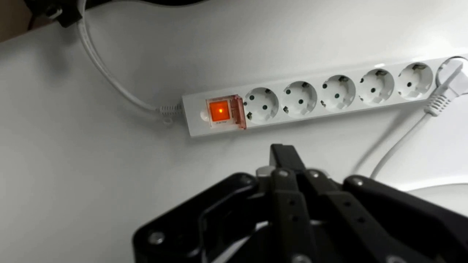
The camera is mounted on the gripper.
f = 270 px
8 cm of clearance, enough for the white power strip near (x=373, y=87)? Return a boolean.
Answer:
True
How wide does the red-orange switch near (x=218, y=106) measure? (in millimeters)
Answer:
Somewhere near 21 mm.
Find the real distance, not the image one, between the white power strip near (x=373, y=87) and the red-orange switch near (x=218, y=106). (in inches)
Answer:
Roughly 7.2 in.
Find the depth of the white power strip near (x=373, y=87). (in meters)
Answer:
Approximately 0.317 m.
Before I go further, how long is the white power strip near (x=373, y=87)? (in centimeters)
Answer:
Estimated 28.1 cm.
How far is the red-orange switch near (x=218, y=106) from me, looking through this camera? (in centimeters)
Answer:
I'd say 30.7 cm.
